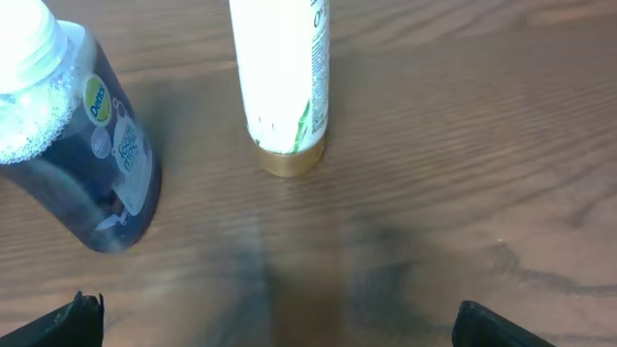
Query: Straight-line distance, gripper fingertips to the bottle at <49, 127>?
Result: about 4.6 inches
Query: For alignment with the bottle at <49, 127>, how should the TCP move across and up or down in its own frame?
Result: left by 3.5 inches, then up by 1.5 inches
